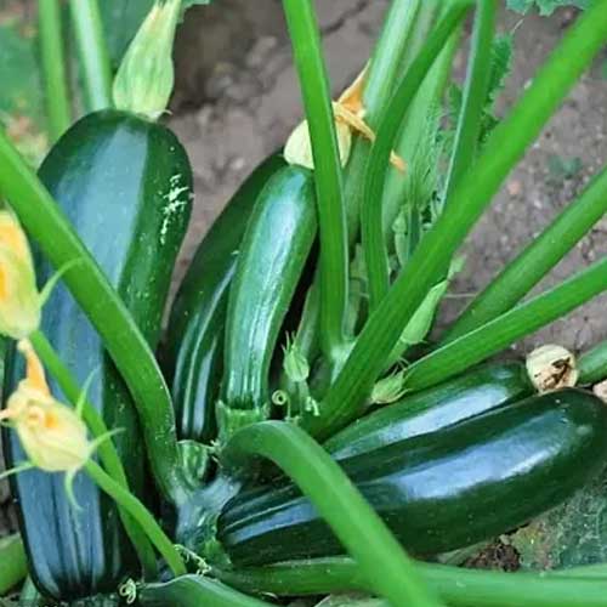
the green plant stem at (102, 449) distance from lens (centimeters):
103.7
